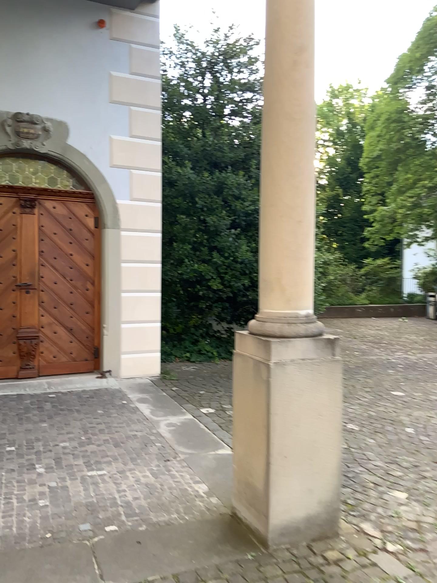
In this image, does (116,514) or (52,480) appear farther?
(52,480)

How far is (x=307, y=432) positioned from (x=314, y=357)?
35cm

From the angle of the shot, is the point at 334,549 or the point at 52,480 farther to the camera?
the point at 52,480

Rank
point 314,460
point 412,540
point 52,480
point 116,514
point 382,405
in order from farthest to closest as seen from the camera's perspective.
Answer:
point 382,405
point 52,480
point 116,514
point 412,540
point 314,460

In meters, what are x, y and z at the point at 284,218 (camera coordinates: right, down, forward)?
(0.32, -0.32, 2.33)

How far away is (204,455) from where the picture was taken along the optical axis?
351cm

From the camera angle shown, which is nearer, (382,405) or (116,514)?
(116,514)

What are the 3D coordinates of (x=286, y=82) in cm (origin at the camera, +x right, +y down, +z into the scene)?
(34, -100, 238)

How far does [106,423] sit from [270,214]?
2606 millimetres

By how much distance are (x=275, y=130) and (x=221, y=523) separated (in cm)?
204

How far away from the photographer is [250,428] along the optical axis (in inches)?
99.3

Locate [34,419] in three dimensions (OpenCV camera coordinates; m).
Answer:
(-1.58, 1.15, 4.17)

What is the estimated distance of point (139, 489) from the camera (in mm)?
2914

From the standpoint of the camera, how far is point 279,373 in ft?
7.50

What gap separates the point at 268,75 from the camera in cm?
248

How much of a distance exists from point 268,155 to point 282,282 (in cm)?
65

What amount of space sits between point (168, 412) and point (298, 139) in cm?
303

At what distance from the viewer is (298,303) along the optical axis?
7.70ft

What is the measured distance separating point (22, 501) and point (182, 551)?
1.03 metres

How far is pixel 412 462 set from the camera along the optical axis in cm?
351

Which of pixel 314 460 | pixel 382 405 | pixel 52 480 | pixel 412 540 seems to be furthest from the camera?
pixel 382 405

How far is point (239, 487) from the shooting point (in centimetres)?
288

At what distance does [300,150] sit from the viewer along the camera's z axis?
2.31 meters
